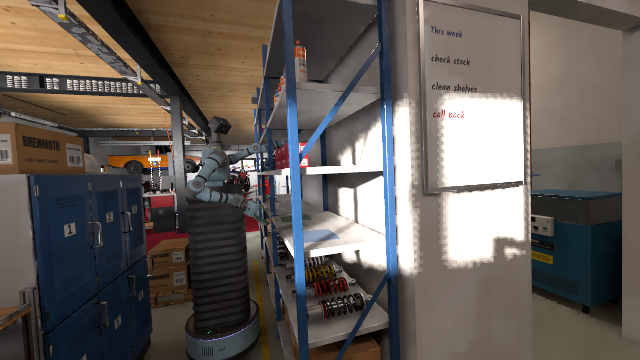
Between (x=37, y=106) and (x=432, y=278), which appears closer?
(x=432, y=278)

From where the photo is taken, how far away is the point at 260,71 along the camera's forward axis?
4.942m

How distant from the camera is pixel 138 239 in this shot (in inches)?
65.73

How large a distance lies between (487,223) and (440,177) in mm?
356

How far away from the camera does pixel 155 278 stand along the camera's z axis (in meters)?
2.367

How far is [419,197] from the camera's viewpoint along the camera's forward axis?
39.00 inches

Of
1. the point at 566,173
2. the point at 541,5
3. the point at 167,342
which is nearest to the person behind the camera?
the point at 541,5

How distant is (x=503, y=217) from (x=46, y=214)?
1933mm

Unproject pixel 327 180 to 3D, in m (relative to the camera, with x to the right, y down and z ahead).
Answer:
(0.062, 0.004, 1.977)

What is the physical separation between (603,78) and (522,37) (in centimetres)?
194.3

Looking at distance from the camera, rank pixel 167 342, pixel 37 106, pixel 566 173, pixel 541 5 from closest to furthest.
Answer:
pixel 541 5 < pixel 167 342 < pixel 566 173 < pixel 37 106

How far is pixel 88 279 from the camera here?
3.717 ft

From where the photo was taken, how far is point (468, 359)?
109.1 cm

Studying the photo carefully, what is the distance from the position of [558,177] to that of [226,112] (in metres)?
8.220

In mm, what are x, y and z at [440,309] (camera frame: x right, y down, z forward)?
(522, 561, 1036)

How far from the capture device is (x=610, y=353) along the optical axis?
1547mm

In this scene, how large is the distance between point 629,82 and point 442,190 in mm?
1766

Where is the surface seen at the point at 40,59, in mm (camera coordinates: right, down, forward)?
(-4751, -2048, 4068)

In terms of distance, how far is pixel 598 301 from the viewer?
1.931m

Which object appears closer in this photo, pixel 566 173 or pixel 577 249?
pixel 577 249

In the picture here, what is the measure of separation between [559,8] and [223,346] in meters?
2.806

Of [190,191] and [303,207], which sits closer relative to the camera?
[190,191]

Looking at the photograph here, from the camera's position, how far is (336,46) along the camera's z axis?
137.1 cm
